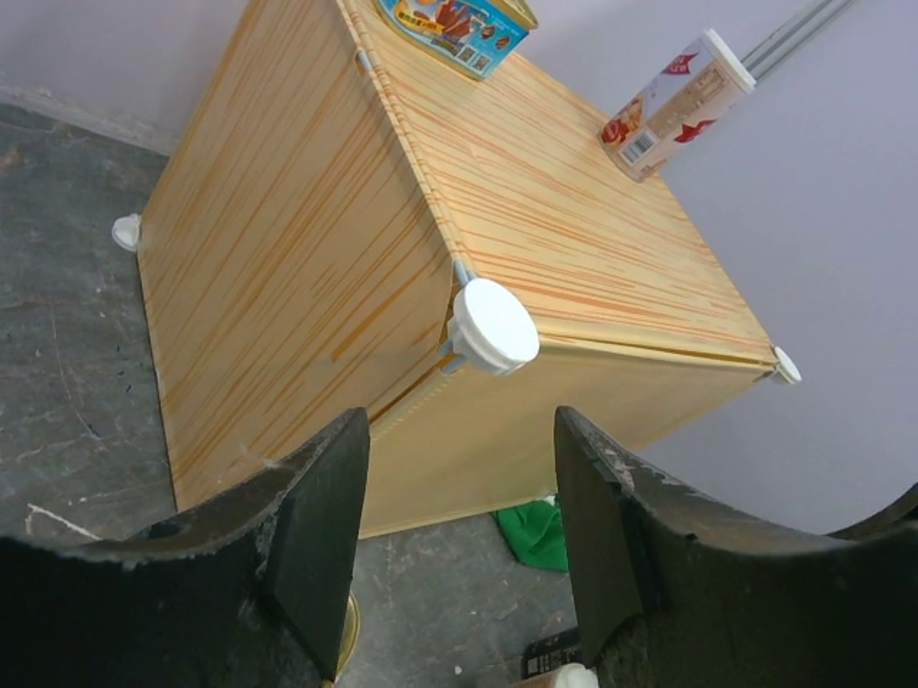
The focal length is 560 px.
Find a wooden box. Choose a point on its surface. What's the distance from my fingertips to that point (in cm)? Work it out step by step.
Where the fingertips would meet: pixel (458, 415), depth ~ 14.9 cm
Wooden box: pixel (342, 165), depth ~ 27.1 cm
Ahead = object depth - fingertip depth = 27.1 - 14.9 = 12.2 cm
Right of the fingertips ~ -5.9 cm
Down from the fingertips ~ -10.5 cm
Straight-line distance = sqrt(ahead**2 + right**2 + down**2) = sqrt(12.2**2 + (-5.9)**2 + (-10.5)**2) = 17.1 cm
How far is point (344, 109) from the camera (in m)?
0.273
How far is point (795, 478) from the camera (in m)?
0.768
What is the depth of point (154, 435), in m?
0.410
